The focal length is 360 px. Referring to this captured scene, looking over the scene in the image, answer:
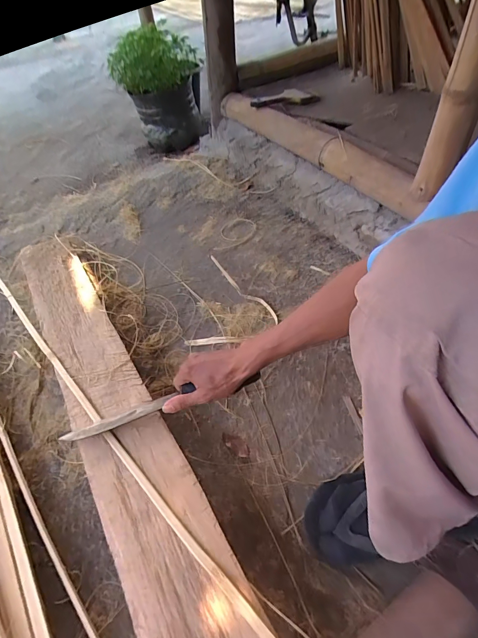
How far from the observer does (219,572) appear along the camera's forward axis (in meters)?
0.40

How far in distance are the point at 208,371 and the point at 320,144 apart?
0.70 m

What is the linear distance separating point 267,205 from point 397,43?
618 millimetres

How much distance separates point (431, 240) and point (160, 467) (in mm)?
446

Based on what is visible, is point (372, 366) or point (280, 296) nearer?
point (372, 366)

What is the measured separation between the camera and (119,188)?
3.910 feet

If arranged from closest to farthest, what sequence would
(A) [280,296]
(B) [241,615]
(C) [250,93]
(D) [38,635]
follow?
(B) [241,615], (D) [38,635], (A) [280,296], (C) [250,93]

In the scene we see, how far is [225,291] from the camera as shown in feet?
2.78

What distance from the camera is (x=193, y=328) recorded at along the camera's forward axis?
776 mm

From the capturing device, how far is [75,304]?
74.1 cm

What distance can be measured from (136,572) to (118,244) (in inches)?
31.33

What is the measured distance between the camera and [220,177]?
1163mm

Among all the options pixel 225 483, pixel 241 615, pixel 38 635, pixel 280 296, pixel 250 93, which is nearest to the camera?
pixel 241 615

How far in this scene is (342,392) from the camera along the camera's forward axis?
2.148 ft

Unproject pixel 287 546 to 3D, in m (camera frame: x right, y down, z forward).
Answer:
(0.069, 0.323, 0.510)

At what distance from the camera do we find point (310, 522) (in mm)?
505

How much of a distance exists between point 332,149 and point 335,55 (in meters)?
0.69

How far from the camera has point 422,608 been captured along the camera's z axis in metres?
0.41

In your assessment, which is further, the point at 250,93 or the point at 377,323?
the point at 250,93

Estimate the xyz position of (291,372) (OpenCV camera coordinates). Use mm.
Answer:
(102, 104, 694)

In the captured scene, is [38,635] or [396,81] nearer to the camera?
[38,635]

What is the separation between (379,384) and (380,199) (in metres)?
0.71

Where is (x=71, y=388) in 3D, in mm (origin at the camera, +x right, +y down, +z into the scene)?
(-280, 116, 600)
